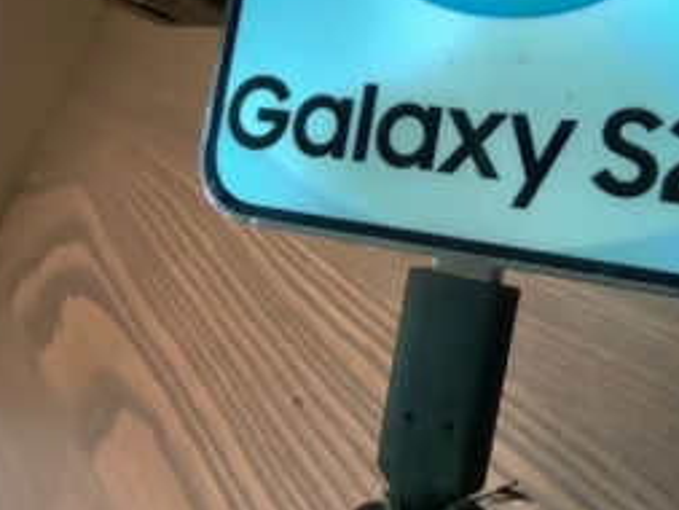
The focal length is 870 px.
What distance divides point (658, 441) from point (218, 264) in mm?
242

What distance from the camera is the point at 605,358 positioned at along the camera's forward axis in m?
0.22

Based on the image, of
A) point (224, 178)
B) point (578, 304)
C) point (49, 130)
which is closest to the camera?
point (224, 178)

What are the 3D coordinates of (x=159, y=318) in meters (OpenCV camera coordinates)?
(-0.085, 0.030, 0.433)

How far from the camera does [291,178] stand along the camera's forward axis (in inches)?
3.90

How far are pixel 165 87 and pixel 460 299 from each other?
1.525 feet

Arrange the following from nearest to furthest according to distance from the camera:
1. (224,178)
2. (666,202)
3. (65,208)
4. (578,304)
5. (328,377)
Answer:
1. (666,202)
2. (224,178)
3. (578,304)
4. (328,377)
5. (65,208)

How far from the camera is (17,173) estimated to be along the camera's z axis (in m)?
0.69

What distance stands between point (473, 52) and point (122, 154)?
0.48 metres

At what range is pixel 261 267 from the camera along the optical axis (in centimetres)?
37.5

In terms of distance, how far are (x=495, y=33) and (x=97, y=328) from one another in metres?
0.43

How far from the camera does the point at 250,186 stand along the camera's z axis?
0.333 ft

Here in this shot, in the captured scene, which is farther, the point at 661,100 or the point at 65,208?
the point at 65,208

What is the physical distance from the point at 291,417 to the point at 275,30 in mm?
239

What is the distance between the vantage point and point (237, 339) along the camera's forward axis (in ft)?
1.22

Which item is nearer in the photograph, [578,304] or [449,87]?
[449,87]

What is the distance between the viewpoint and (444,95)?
0.298 ft

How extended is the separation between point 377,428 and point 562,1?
0.22 m

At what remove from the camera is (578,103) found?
0.276 ft

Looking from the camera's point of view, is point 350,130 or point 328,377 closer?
point 350,130

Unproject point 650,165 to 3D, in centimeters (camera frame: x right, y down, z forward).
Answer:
(3.0, -0.9, 8.0)

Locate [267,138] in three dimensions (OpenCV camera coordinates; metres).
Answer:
(-0.008, -0.013, 0.101)

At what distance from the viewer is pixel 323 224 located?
0.10 m
